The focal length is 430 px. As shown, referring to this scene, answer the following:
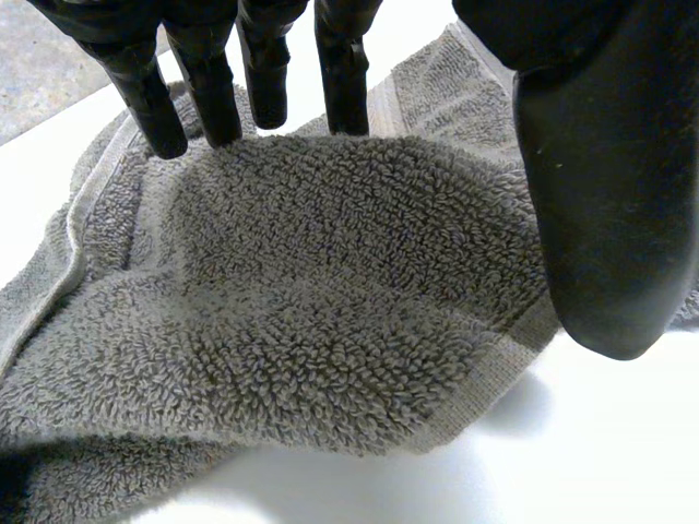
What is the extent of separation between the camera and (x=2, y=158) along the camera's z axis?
1.874ft

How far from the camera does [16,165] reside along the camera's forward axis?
1.777 feet

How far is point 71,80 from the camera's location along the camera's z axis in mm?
637

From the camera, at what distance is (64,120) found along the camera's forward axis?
608 mm

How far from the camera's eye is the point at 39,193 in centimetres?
46.9

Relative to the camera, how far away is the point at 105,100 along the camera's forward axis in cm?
61.5

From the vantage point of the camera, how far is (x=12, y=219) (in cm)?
44.6

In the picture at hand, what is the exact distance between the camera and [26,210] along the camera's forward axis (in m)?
0.453

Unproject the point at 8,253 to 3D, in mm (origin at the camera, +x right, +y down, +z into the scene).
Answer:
(-328, -11, 407)

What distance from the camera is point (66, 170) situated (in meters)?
0.493
